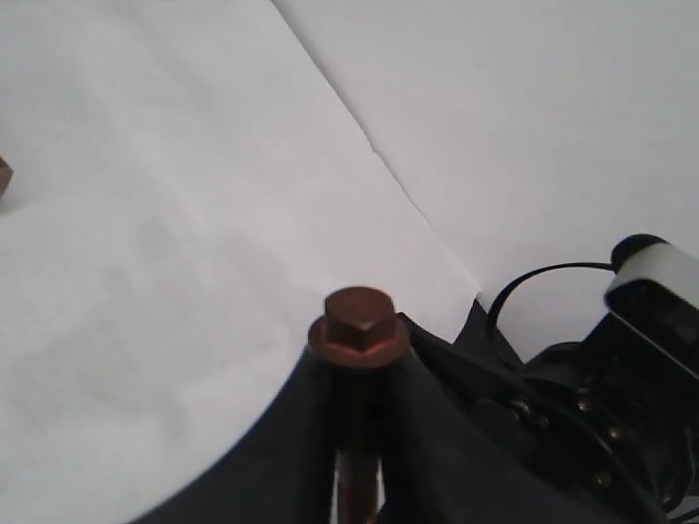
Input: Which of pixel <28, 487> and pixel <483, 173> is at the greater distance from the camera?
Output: pixel <483, 173>
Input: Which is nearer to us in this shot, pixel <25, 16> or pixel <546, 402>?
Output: pixel <546, 402>
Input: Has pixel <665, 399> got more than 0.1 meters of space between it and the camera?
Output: yes
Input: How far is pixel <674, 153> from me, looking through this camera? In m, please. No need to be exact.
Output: 0.58
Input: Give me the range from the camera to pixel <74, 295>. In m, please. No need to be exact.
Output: 0.40
